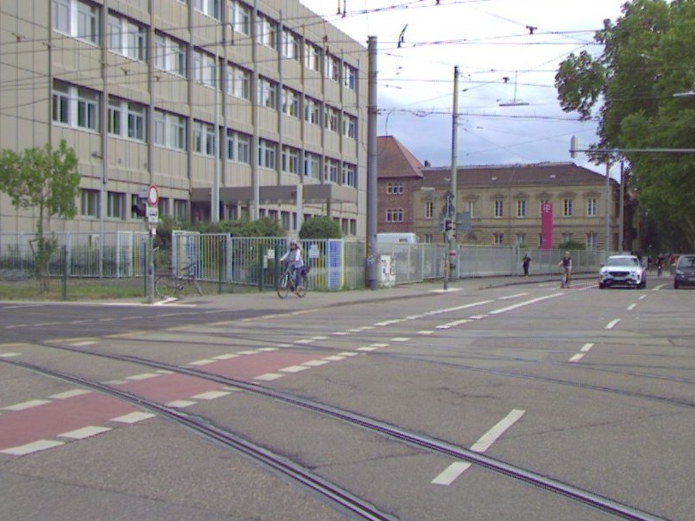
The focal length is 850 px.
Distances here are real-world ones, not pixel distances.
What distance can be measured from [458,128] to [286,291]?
2071cm

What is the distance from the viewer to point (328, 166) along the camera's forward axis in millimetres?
79012

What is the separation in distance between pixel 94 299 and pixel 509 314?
12.0 meters

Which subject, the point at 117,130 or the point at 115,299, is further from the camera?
the point at 117,130

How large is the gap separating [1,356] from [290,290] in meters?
19.1

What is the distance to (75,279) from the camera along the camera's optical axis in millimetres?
32071

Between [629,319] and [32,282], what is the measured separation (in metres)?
21.8

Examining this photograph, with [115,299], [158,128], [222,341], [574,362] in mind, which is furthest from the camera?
[158,128]

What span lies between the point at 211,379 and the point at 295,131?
62.4 meters

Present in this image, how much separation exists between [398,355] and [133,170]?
38841mm

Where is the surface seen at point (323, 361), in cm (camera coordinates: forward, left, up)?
(1147, 34, -131)

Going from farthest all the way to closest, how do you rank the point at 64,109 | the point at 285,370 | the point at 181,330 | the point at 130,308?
the point at 64,109, the point at 130,308, the point at 181,330, the point at 285,370

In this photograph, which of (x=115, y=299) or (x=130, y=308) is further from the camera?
(x=115, y=299)

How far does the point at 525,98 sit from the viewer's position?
3873 centimetres

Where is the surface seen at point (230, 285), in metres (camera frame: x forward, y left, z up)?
(29.01, 4.06, -0.85)

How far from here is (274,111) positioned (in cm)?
6726

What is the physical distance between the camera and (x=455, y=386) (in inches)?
378

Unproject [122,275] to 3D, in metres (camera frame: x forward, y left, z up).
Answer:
(35.45, 9.65, -0.63)

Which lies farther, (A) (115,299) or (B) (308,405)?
(A) (115,299)

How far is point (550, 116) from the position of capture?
33.1m

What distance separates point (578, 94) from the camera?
69175 millimetres

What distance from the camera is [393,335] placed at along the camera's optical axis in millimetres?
15392

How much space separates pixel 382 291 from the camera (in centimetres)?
3137
